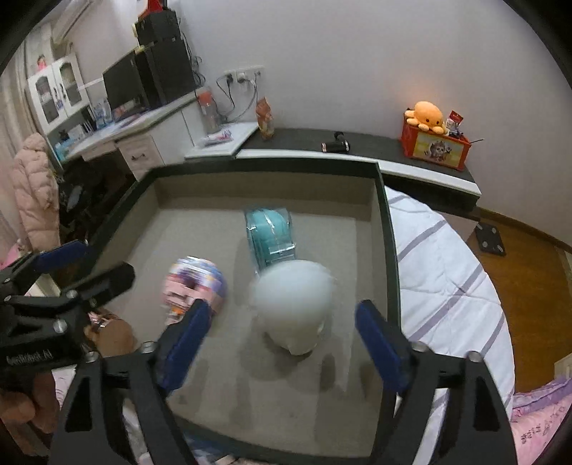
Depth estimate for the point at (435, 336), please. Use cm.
Around 13.3 cm
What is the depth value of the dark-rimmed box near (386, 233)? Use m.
Around 0.146 m
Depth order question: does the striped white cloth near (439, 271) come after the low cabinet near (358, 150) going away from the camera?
No
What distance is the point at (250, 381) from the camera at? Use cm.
Around 13.5 cm
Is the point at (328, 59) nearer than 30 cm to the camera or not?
No
